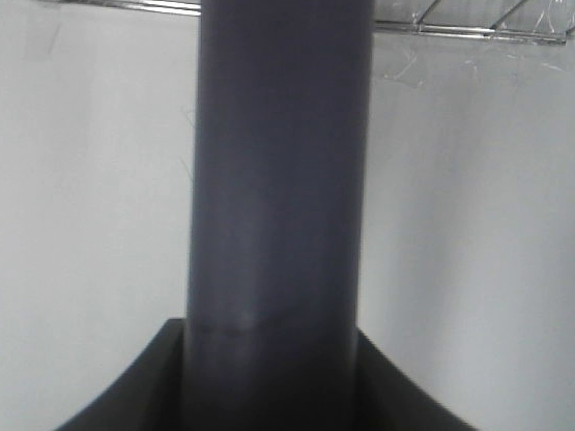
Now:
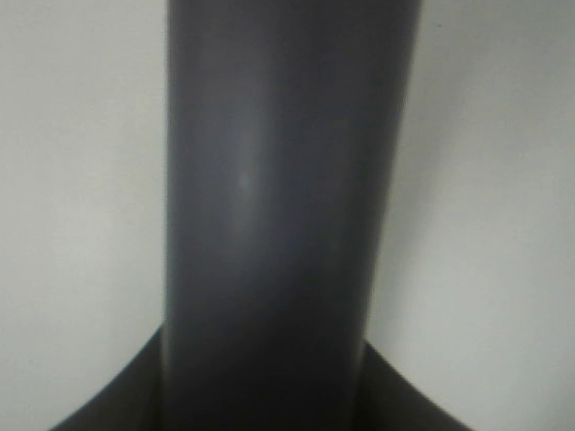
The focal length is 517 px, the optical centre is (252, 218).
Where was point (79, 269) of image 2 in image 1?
hidden
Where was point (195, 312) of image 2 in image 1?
moved
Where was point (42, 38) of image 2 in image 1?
[98, 246]
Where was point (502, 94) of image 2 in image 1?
[393, 275]
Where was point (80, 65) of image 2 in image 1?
[120, 262]
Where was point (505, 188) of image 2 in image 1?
[406, 337]
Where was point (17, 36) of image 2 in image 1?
[82, 246]
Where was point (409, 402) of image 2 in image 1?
on the gripper
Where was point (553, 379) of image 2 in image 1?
out of view
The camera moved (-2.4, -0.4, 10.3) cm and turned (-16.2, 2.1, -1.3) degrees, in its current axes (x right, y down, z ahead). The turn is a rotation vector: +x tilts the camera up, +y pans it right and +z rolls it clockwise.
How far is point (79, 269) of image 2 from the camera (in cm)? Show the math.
Same point in image 1: hidden, so can't triangulate
Depth by eye ~ 23.9 cm
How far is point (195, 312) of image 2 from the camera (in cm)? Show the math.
Same point in image 1: it moved, so can't triangulate
Depth by eye ~ 8.1 cm
